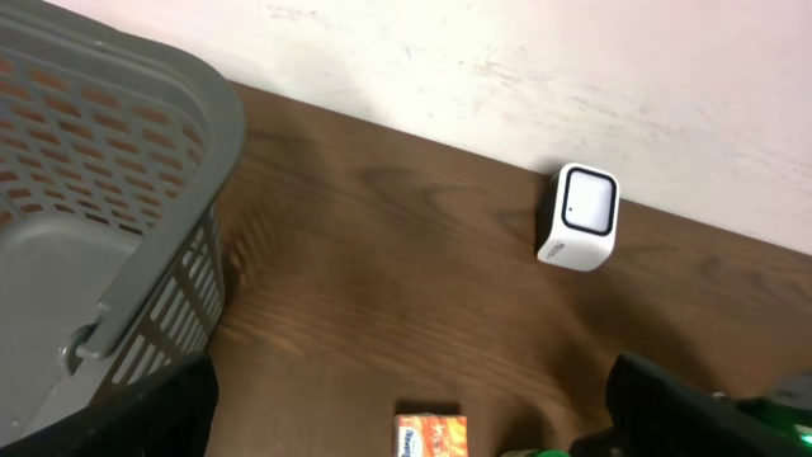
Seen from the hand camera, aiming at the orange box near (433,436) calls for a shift down.
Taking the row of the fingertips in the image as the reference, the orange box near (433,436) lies below it.
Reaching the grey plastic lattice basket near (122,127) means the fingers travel 0.221 m to the left, 0.004 m up and 0.246 m forward.
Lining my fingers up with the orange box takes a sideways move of 0.024 m to the right.
